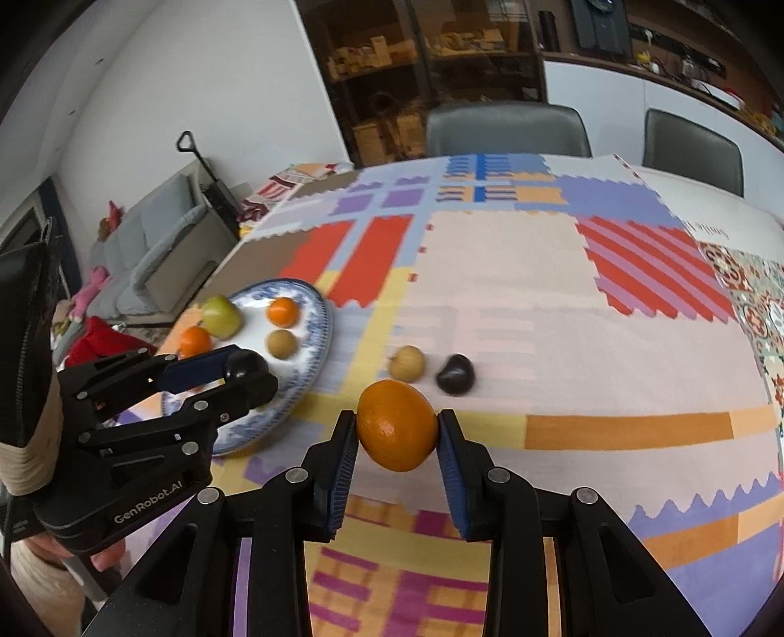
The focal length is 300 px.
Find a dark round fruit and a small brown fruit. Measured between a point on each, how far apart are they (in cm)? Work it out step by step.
Dark round fruit: at (455, 379), depth: about 19.6 cm
Small brown fruit: at (406, 363), depth: about 21.1 cm
Difference across the image: about 3.3 cm
Depth difference = 21.1 - 19.6 = 1.5 cm
Total distance = sqrt(difference across the image^2 + depth difference^2) = sqrt(3.3^2 + 1.5^2) = 3.6 cm
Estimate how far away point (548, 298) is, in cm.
24.5
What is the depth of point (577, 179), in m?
0.387
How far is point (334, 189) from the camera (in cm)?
54.2
